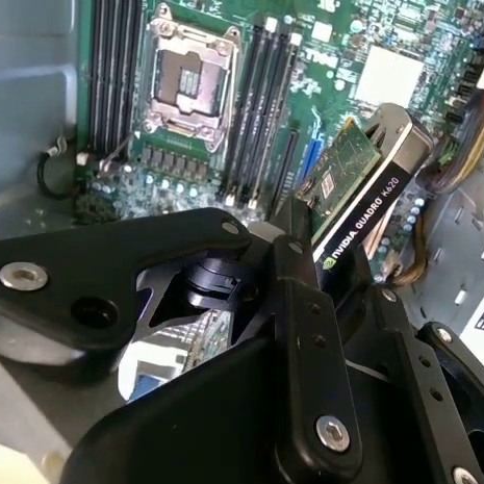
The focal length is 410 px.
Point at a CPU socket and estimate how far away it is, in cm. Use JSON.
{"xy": [194, 61], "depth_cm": 33.2}
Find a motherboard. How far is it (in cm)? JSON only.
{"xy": [212, 101], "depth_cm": 34.7}
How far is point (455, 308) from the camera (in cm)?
29.6
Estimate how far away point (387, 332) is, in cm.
10.2
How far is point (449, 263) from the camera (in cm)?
32.4
